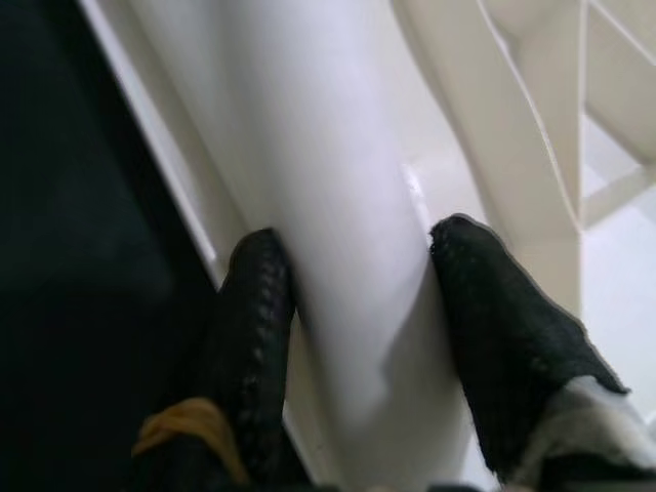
How far into the scene is the spot at (362,229), counting from the camera? Answer: 8 cm
What is the distance between the camera and the spot at (191,15)? Answer: 8 cm
Give me the direct distance from the spot at (309,145) to the spot at (282,230). Answer: 2 cm
Please tell me the depth of the spot at (345,450) as seen from the camera. Answer: 8 cm
